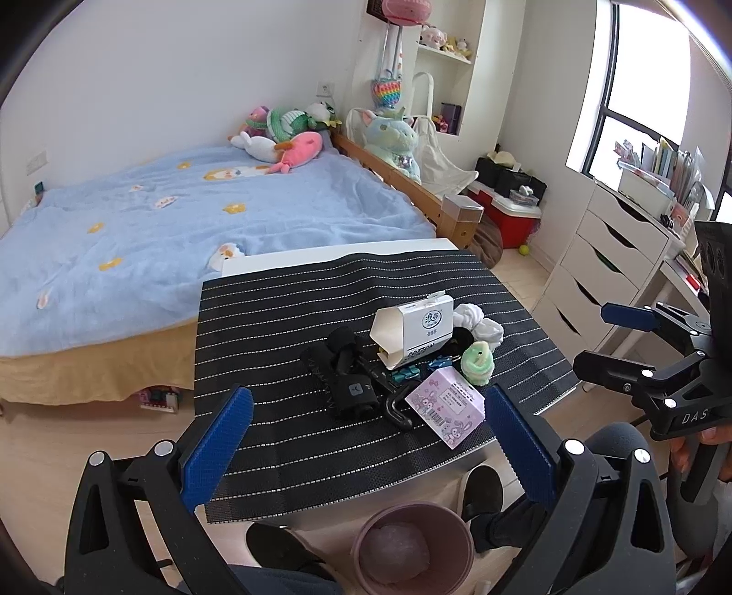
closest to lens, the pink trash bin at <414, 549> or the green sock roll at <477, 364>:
green sock roll
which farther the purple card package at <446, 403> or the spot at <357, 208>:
spot at <357, 208>
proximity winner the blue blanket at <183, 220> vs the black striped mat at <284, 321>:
black striped mat
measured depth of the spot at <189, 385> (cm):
53
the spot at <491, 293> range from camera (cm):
39
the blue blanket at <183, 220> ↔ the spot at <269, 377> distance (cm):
61
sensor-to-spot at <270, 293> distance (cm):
33
